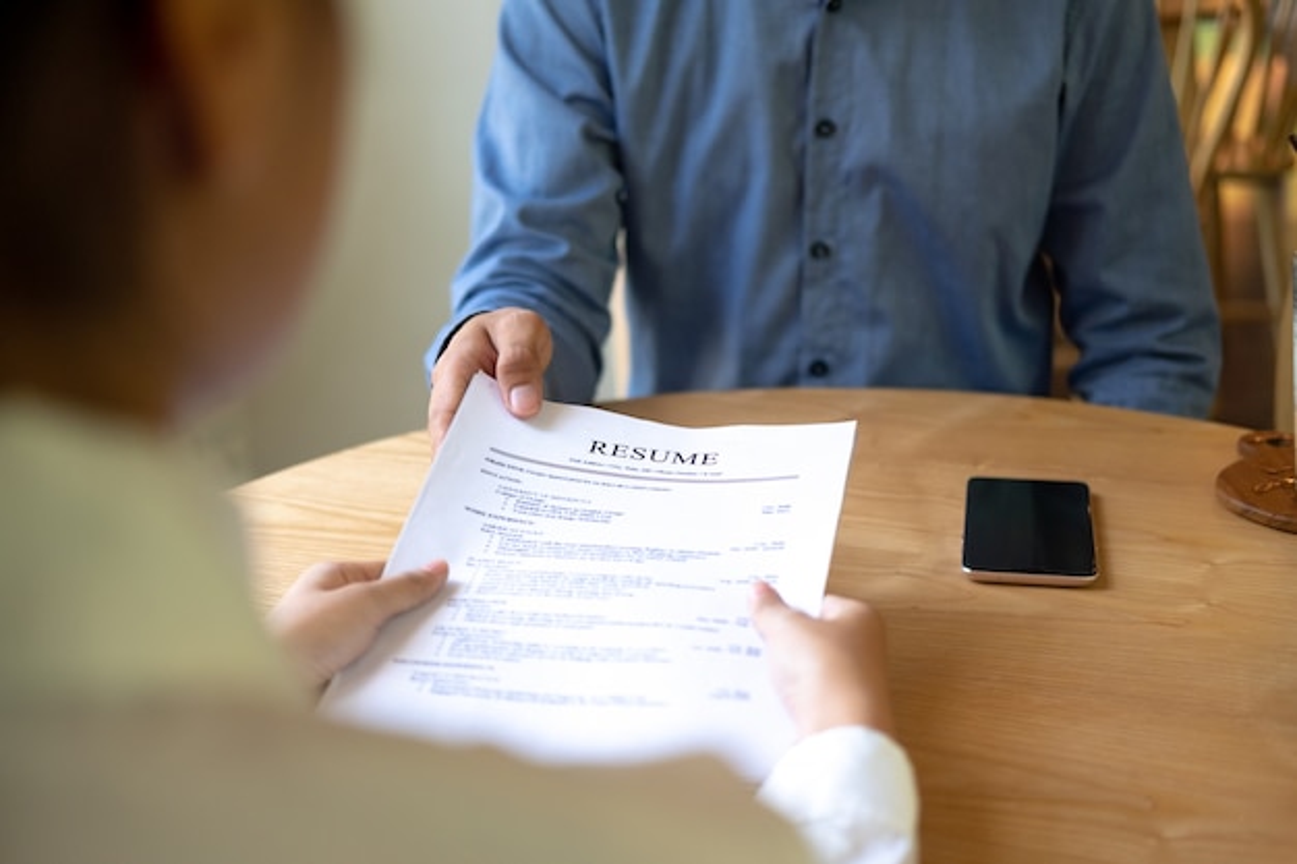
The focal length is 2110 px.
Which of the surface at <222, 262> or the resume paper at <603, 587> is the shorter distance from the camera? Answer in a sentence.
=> The surface at <222, 262> sits closer.
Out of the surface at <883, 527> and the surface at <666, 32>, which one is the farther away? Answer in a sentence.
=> It's the surface at <666, 32>.
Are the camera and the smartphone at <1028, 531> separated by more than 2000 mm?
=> No.
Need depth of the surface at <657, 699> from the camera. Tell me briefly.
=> Roughly 970 mm from the viewpoint.
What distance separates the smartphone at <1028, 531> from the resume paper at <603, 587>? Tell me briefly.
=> Roughly 250 mm.
